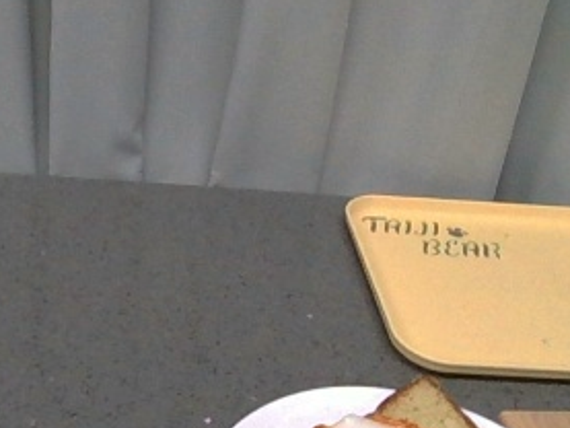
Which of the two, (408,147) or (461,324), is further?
(408,147)

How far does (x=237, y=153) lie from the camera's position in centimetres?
72.3

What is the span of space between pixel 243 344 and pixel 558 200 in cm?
37.1

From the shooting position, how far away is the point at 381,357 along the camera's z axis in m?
0.560

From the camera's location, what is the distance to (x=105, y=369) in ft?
1.642

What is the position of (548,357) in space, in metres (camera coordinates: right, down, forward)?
(0.176, 0.099, 0.589)

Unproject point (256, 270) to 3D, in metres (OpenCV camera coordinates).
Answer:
(-0.023, 0.044, 0.636)

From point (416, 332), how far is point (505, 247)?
0.171 meters

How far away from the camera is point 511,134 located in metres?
0.742

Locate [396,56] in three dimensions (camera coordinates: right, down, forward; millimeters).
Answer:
(86, -125, 697)

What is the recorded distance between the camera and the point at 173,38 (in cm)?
67.4

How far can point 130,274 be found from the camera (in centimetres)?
60.2

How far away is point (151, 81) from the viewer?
2.281 feet

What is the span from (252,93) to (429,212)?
7.39 inches

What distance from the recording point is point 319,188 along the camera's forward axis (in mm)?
752

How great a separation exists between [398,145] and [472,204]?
0.285ft

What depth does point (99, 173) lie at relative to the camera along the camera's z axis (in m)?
0.727

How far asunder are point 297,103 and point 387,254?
145mm

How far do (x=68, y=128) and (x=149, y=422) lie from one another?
324mm
